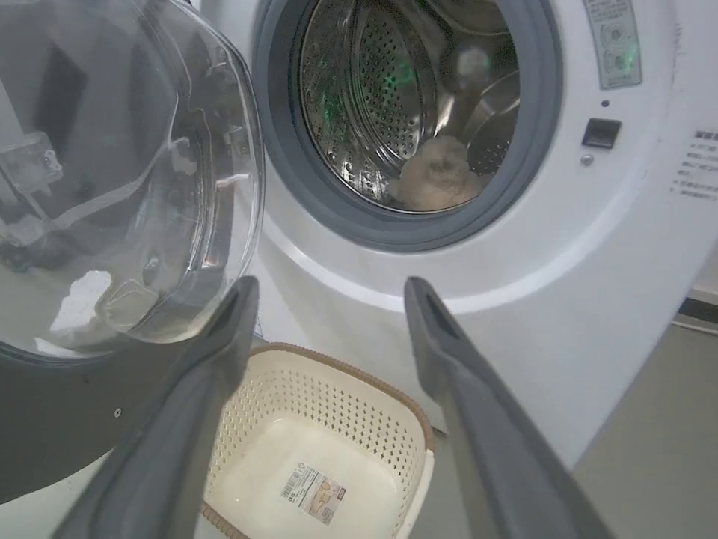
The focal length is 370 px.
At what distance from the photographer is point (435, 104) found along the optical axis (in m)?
0.73

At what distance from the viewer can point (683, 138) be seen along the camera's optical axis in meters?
0.27

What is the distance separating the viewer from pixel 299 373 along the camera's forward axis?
569 millimetres

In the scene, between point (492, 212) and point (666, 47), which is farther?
point (492, 212)

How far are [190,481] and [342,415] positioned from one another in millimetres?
543

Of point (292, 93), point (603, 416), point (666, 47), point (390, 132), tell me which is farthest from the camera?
point (390, 132)

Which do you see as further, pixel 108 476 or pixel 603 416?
pixel 603 416

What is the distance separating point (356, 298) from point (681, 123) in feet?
1.22

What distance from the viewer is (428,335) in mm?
90

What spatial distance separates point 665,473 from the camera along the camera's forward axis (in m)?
0.57

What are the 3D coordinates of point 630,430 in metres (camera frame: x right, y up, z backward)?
(0.441, -0.263, -0.625)

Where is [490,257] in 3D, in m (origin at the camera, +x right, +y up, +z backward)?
(0.140, 0.013, -0.409)

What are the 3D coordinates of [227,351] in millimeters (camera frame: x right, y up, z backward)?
(-31, -19, -84)

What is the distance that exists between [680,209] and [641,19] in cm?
13.9

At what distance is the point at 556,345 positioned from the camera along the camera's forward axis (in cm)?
40.4

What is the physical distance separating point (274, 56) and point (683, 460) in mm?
825

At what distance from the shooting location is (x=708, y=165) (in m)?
0.27

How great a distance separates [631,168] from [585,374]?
0.22 metres

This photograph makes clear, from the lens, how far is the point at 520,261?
15.52 inches

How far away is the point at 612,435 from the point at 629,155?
1.691 feet

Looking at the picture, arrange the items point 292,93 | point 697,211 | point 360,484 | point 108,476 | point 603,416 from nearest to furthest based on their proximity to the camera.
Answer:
point 108,476 < point 697,211 < point 603,416 < point 292,93 < point 360,484

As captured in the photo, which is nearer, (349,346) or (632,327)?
(632,327)

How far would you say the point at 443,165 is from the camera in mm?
532
